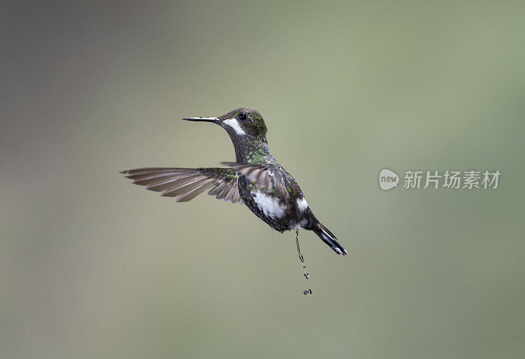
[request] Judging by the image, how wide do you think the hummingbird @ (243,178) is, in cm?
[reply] 2.9 cm wide.
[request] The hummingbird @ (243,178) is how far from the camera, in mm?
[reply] It's roughly 239 mm from the lens.
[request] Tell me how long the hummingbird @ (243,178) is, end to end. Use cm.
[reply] It's 7.8 cm long.
